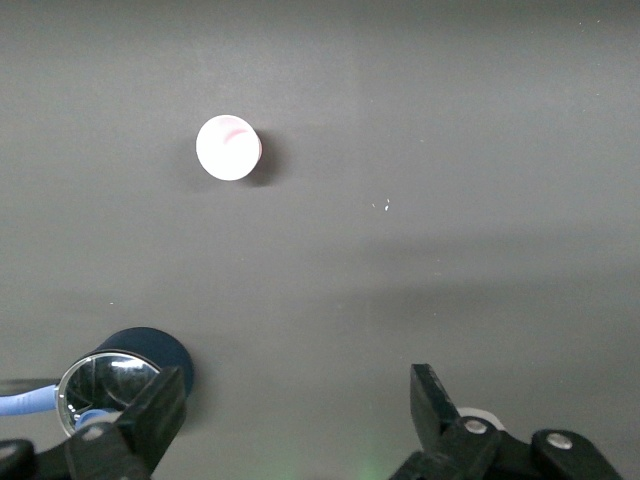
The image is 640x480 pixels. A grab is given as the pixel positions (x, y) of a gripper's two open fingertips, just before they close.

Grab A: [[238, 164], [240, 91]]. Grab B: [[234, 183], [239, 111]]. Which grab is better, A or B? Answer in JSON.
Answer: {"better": "B", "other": "finger_hits_object"}

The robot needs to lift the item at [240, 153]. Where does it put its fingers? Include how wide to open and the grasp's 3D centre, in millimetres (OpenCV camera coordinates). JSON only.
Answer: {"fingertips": [[233, 110], [235, 183]], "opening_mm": 90, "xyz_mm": [-113, -123, 494]}

